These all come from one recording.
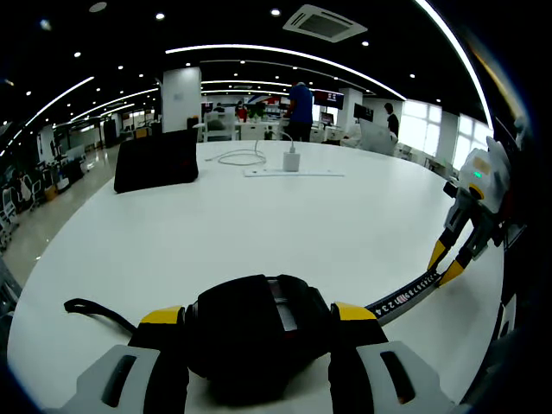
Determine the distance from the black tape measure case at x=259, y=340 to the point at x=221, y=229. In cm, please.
That's roughly 20.7 cm.
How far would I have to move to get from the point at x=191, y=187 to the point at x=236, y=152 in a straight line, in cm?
~36.2 cm
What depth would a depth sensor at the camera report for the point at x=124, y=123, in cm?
Close to 417.5 cm.
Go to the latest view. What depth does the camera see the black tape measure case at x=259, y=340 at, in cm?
Somewhere near 5.8 cm.
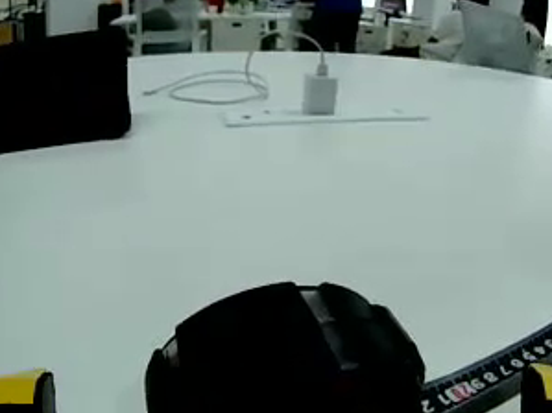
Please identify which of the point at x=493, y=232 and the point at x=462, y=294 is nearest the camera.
The point at x=462, y=294 is nearer.
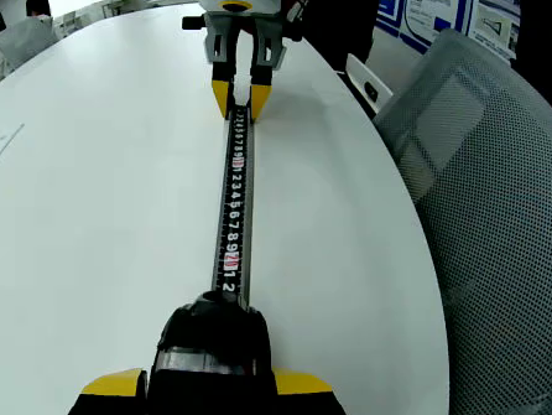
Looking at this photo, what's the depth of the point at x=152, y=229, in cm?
The camera is 19.3 cm from the point at x=152, y=229.
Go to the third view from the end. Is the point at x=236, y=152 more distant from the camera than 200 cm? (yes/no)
No
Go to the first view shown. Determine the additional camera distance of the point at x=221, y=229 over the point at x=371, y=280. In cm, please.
6.6 cm.
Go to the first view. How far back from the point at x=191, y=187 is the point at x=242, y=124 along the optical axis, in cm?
258.3 cm farther.
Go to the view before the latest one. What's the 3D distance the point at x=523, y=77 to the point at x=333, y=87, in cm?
I get 105.8 cm.
